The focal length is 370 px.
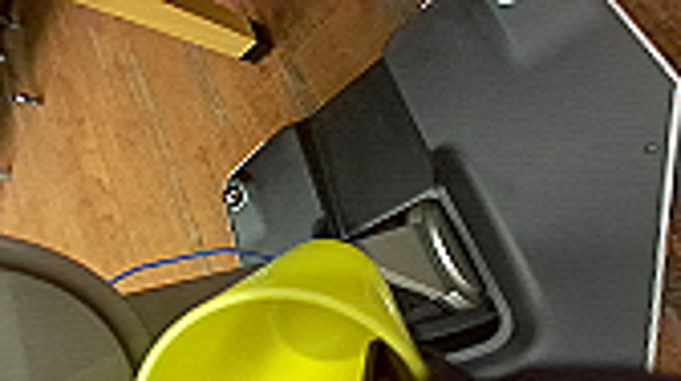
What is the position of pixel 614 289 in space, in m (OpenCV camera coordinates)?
(0.258, 0.094, 0.344)

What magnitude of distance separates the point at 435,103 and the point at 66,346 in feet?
1.412

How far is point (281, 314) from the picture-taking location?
158mm

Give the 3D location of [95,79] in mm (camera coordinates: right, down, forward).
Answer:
(-1066, -487, 1596)

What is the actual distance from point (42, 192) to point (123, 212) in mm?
895

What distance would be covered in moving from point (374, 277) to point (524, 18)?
1.319ft

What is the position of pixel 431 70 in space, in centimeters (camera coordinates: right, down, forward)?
(11.8, -15.4, 47.0)

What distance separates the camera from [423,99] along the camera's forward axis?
474 mm

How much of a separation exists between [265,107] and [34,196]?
1886 mm

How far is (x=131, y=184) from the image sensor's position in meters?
1.463

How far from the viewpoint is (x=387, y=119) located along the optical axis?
21.38 inches

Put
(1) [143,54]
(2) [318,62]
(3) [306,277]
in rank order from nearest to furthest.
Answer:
(3) [306,277]
(2) [318,62]
(1) [143,54]

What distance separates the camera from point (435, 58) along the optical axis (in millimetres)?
467

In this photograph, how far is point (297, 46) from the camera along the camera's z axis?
0.941m

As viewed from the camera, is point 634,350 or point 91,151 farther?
point 91,151

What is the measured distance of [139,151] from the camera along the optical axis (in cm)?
141.3

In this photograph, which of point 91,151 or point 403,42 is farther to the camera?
point 91,151

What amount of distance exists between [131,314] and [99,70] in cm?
179.5

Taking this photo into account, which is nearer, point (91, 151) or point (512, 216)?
point (512, 216)

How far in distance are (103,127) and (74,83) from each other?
1.165ft

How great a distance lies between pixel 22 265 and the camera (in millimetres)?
129

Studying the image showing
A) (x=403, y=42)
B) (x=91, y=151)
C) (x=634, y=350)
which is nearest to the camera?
(x=634, y=350)

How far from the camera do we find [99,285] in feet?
0.478
